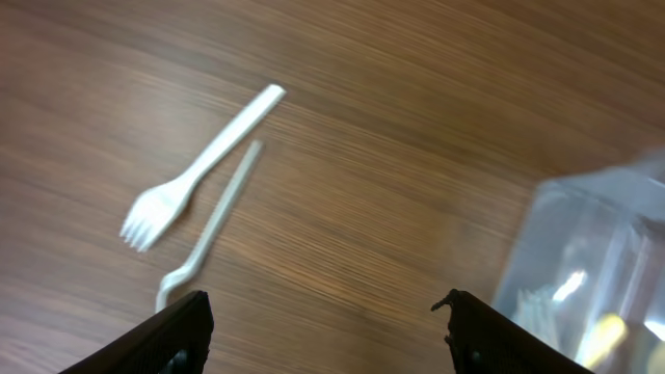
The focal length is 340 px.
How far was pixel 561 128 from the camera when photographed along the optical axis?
0.294 meters

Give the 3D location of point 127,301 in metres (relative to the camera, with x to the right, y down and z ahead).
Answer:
(-0.159, 0.088, 0.258)

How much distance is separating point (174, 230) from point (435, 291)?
217 millimetres

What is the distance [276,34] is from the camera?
0.909 feet

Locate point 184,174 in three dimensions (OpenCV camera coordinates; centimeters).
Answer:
(-11.6, -1.1, 26.1)

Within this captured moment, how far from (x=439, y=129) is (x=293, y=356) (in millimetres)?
221

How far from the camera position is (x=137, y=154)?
0.264 m

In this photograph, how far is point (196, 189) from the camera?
266 millimetres

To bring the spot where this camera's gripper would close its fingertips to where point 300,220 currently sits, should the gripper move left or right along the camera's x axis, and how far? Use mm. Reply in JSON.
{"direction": "left", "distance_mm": 25}

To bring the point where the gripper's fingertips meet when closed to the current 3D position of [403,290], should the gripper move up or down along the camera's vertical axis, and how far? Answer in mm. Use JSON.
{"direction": "down", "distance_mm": 50}

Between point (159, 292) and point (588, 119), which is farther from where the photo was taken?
point (588, 119)

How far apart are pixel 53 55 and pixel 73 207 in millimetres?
120

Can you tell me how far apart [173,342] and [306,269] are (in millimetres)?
199

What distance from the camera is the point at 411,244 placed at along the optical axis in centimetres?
27.9

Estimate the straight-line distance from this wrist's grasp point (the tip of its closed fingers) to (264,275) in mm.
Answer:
184

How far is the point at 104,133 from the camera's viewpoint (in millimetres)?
262

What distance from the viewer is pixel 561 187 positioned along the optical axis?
291mm

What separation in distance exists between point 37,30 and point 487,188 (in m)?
0.384

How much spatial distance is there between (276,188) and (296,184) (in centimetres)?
1.6

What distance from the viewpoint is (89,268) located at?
25.7cm

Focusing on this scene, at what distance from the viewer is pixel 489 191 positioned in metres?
0.286

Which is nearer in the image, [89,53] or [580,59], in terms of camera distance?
[89,53]

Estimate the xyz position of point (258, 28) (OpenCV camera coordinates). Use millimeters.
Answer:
(-62, -131, 276)

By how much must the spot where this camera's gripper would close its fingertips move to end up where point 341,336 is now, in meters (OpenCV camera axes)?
(0.007, 0.085, 0.175)

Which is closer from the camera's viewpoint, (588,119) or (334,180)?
(334,180)
